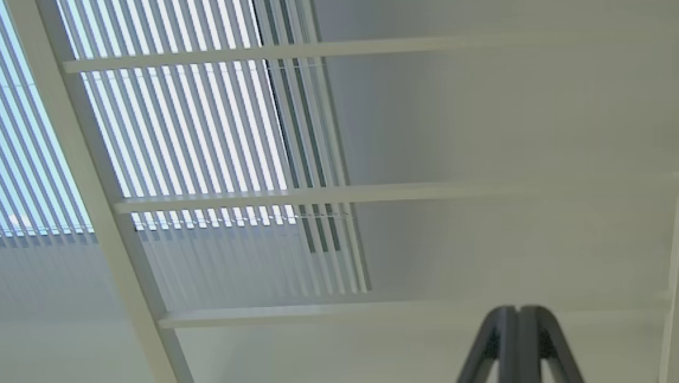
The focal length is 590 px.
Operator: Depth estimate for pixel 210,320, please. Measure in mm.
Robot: About 973 mm
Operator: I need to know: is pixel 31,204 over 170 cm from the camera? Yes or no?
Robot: No
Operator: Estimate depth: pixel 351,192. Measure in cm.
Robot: About 83.7 cm
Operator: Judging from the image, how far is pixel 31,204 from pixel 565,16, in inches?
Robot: About 42.9 in
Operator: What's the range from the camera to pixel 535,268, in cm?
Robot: About 100.6 cm
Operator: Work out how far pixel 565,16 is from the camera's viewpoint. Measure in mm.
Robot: About 895 mm
